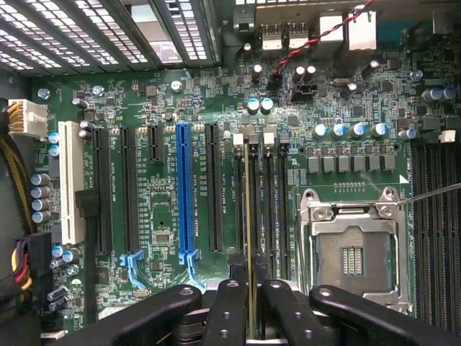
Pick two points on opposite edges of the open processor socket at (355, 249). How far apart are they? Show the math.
Actual size: about 7.5 cm
Edges: (300, 251), (407, 249)
Size in pixels = sqrt((407 - 300)^2 + (251 - 249)^2) = 107 px
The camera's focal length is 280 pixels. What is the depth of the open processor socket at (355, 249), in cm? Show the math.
Distance = focal length * actual size / size in pixels = 280 * 7.5 / 107 = 19.6 cm
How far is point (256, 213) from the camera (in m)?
0.202
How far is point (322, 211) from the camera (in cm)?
19.6
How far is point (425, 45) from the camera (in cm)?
19.3
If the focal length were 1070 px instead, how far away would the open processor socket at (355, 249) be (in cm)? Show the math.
Distance = focal length * actual size / size in pixels = 1070 * 7.5 / 107 = 75.0 cm
